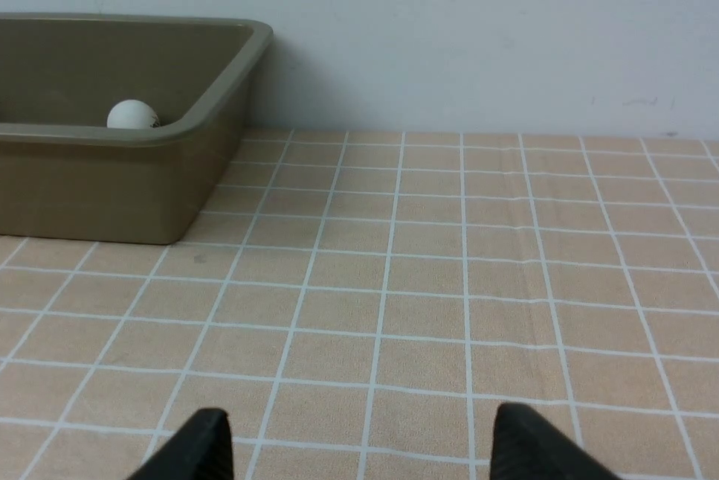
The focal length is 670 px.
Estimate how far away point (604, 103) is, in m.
0.55
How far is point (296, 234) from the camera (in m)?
0.45
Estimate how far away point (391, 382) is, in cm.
33.8
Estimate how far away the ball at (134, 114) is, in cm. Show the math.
True size ≈ 3.7 cm
Endpoints: (108, 114), (156, 114)
Size in pixels = 156 - 108 = 48 px
Depth = focal length · true size / size in pixels = 670 · 3.7 / 48 = 51.6 cm
